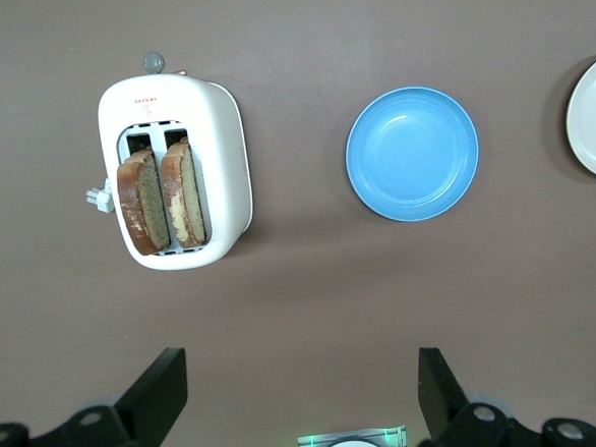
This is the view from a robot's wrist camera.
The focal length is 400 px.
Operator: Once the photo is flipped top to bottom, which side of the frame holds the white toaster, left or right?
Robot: Left
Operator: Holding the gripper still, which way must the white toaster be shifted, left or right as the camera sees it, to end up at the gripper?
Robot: Right
